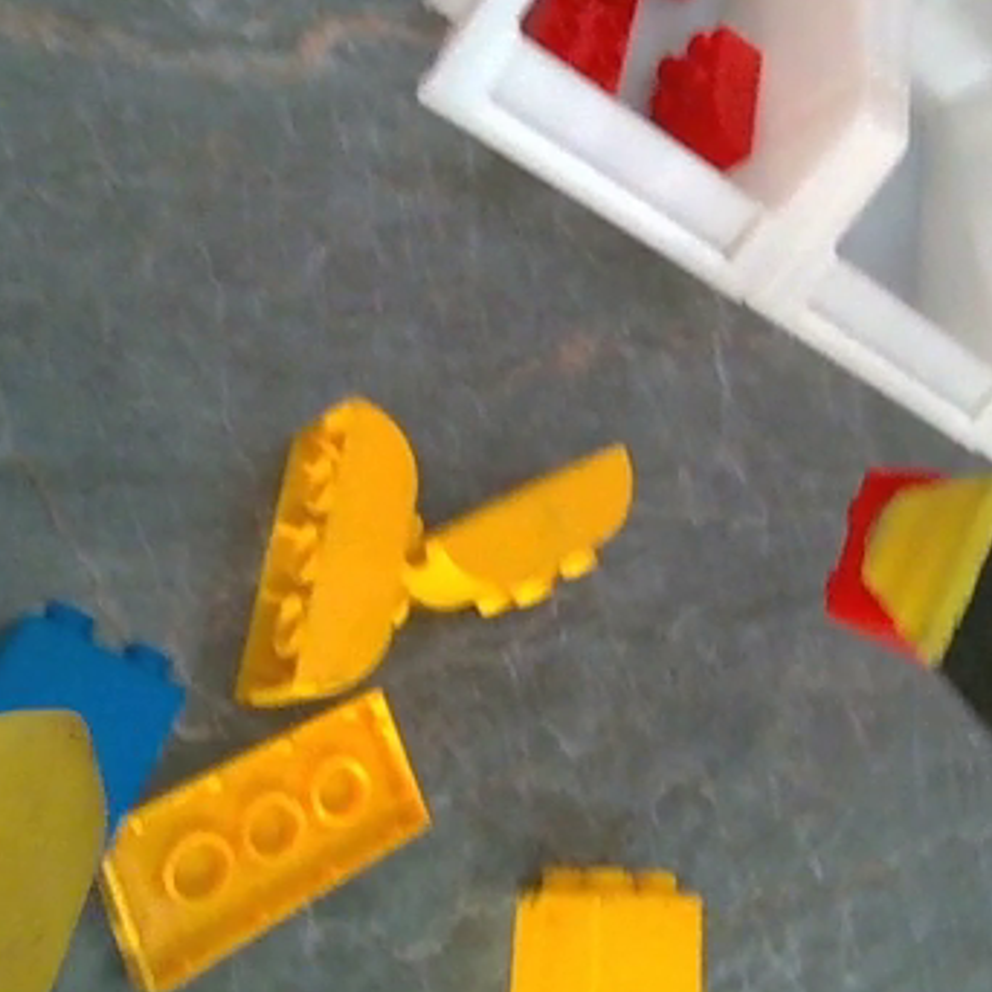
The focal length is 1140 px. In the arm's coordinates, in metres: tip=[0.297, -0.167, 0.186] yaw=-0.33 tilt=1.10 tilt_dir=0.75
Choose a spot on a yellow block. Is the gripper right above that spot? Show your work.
Yellow block: at (227, 854)
Where the gripper would land: (28, 835)
Gap right in the picture ≈ 0.033 m
Gap up in the picture ≈ -0.004 m
Picture right, in the arm's axes = (cos(yaw), sin(yaw)) = (cos(-0.33), sin(-0.33)) = (0.946, -0.324)
Picture up, in the arm's axes = (-sin(yaw), cos(yaw)) = (0.324, 0.946)
Move = gap right × picture right + gap up × picture up = 0.033 × (0.946, -0.324) + (-0.004) × (0.324, 0.946) = (0.030, -0.014) m
New position = tip + move = (0.297, -0.167) + (0.030, -0.014) = (0.327, -0.181) m
Length of the move = √(0.030² + (-0.014)²) = 0.033 m
Lined up (within 0.02 m)? 0.033 ≥ 0.02, so no
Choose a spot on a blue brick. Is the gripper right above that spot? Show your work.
Blue brick: at (47, 659)
Where the gripper would land: (28, 835)
Gap right in the picture ≈ -0.011 m
Gap up in the picture ≈ 0.027 m
Picture right, in the arm's axes = (cos(yaw), sin(yaw)) = (cos(-0.33), sin(-0.33)) = (0.946, -0.324)
Picture up, in the arm's axes = (-sin(yaw), cos(yaw)) = (0.324, 0.946)
Move = gap right × picture right + gap up × picture up = -0.011 × (0.946, -0.324) + 0.027 × (0.324, 0.946) = (-0.002, 0.029) m
New position = tip + move = (0.297, -0.167) + (-0.002, 0.029) = (0.295, -0.138) m
Length of the move = √((-0.002)² + 0.029²) = 0.029 m
Lined up (within 0.02 m)? 0.029 ≥ 0.02, so no
